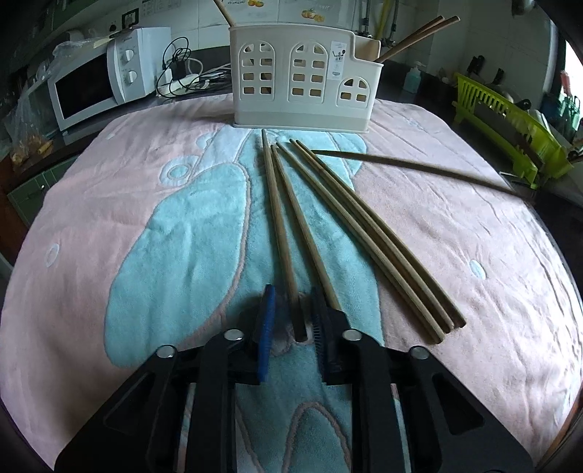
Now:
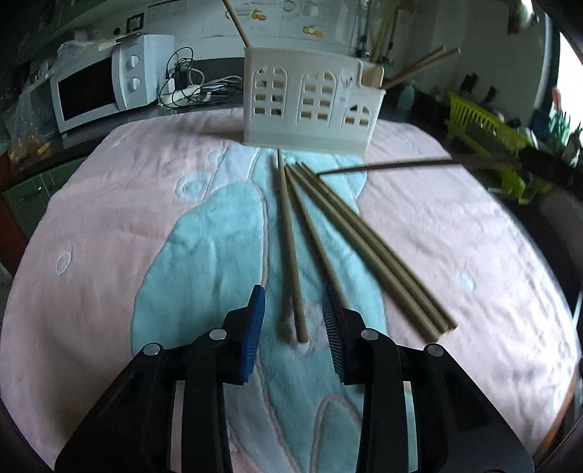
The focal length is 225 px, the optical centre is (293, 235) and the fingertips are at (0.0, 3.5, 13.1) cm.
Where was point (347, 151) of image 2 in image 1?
[345, 129]
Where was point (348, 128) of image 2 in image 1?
[344, 104]
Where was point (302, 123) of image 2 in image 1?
[295, 100]
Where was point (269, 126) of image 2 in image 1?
[260, 105]
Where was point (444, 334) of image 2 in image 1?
[451, 331]
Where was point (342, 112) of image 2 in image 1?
[336, 87]
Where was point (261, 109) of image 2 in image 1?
[250, 88]
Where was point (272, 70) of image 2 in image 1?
[258, 48]
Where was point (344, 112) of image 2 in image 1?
[338, 87]
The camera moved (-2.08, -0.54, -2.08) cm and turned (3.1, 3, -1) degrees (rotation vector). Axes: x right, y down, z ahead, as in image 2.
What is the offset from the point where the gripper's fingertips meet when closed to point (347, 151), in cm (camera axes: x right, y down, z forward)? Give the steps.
Match in image 1: (345, 129)
Lens distortion: too large to triangulate
Estimated depth ≈ 30.8 cm
Right of the camera ≈ 7.9 cm
Down from the camera ≈ -12.2 cm
Offset = (right, down, depth) − fingertips = (7.9, -12.2, 30.8) − (0.0, 3.5, 13.1) = (7.9, -15.7, 17.7) cm
Is that point where the fingertips would close? no
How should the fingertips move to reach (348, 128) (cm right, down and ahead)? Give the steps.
Match in image 1: (344, 104)
Lens distortion: too large to triangulate
Estimated depth ≈ 28.2 cm
Right of the camera ≈ 7.6 cm
Down from the camera ≈ -14.8 cm
Offset = (right, down, depth) − fingertips = (7.6, -14.8, 28.2) − (0.0, 3.5, 13.1) = (7.6, -18.3, 15.1) cm
Is that point where the fingertips would close? no
